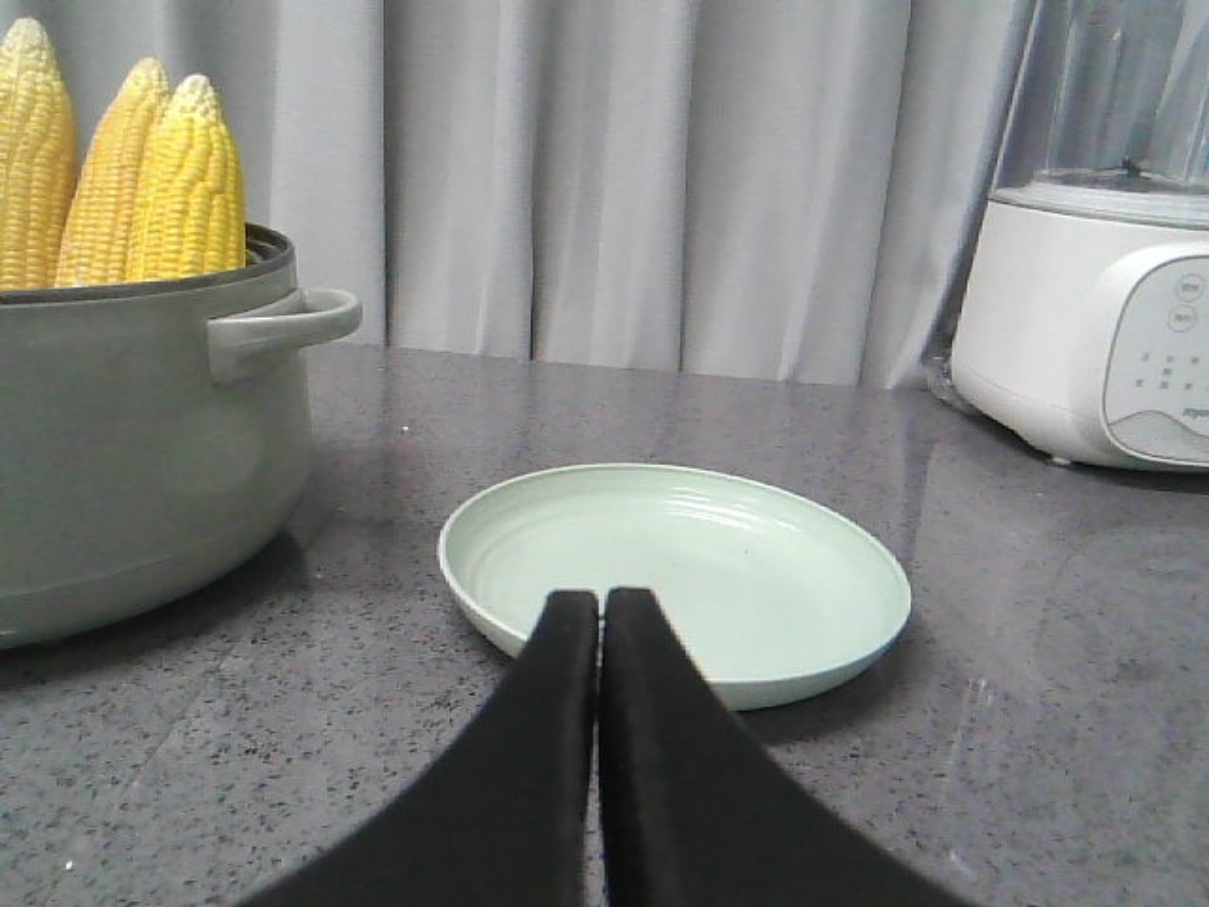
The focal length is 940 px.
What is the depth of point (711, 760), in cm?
7.9
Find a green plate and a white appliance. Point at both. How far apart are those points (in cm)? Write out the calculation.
Green plate: at (794, 586), depth ≈ 42.7 cm
White appliance: at (1115, 324), depth ≈ 58.4 cm
Gap in the image plane ≈ 26.6 cm
Depth gap = 58.4 - 42.7 = 15.7 cm
Total distance = √(gap in the image plane² + depth gap²) = √(26.6² + 15.7²) = 30.9 cm
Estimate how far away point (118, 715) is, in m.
0.322
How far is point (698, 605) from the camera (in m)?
0.410
